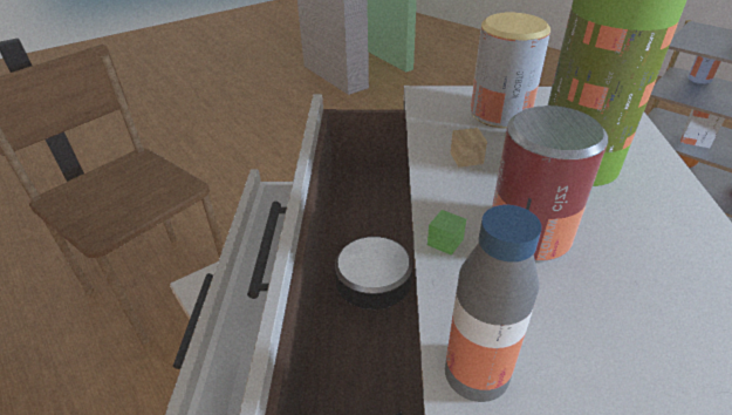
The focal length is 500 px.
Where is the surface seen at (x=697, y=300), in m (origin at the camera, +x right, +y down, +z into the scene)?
(0.262, 0.074, 0.379)

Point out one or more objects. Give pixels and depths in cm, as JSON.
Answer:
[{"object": "bottle", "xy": [493, 304], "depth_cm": 25.9}, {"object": "block", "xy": [467, 147], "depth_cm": 51.5}, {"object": "can", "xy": [374, 273], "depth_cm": 52.5}]

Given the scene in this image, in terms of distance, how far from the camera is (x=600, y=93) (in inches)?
17.29

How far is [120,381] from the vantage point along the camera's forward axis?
166.9 cm

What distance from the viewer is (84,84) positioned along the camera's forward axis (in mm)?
1689

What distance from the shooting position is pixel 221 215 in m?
2.344

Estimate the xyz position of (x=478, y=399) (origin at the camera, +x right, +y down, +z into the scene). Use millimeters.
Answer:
(74, 125, 316)

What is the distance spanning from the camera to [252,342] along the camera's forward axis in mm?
647

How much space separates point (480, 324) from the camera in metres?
0.271

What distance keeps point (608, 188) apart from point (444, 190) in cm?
16.6

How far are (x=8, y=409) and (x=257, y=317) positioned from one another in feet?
4.720

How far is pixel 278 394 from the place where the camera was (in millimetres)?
358

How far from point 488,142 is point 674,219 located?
0.668 ft

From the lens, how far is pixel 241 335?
63.5 centimetres
